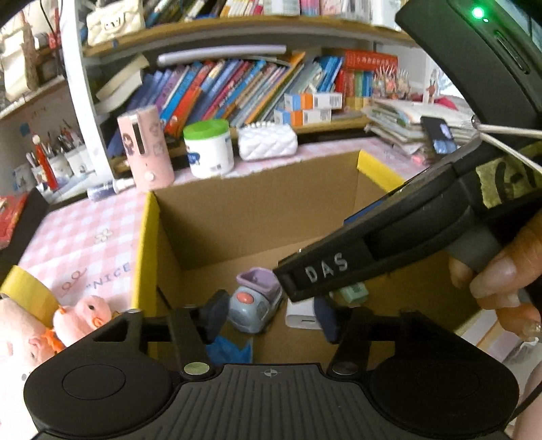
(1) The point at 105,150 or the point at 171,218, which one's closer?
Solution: point at 171,218
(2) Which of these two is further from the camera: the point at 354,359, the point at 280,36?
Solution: point at 280,36
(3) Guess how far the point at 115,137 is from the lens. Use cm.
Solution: 49.3
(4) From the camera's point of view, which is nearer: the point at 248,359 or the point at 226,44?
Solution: point at 248,359
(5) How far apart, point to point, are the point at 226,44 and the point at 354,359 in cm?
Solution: 67.7
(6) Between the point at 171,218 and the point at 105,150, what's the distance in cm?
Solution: 37.2
